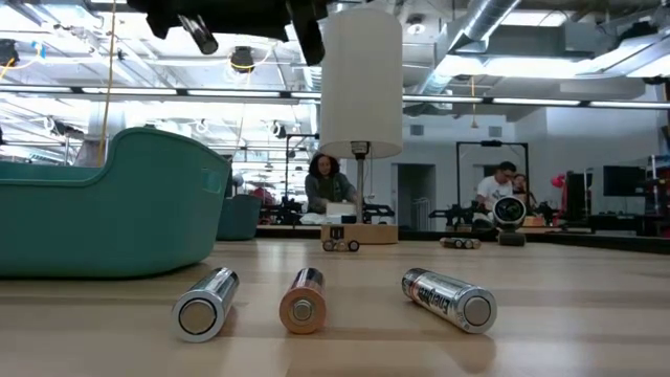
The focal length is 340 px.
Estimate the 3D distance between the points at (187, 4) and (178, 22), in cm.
23.1
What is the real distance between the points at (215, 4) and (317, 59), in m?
0.107
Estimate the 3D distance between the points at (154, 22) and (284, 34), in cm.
28.3
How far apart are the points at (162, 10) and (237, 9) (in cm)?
23.4
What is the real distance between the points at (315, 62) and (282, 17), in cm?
5.9
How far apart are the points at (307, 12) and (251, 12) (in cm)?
5.3
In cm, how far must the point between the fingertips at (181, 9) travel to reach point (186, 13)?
0.6
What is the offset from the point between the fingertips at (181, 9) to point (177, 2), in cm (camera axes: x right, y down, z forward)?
0.2, 0.0, -1.0
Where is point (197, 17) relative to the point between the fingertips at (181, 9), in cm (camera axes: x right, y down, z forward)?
1.0, 0.3, 0.4
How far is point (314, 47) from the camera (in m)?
0.303
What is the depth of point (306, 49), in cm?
30.3
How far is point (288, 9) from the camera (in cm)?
27.8
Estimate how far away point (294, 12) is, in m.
0.282
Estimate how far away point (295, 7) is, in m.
0.286
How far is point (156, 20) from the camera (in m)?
0.473
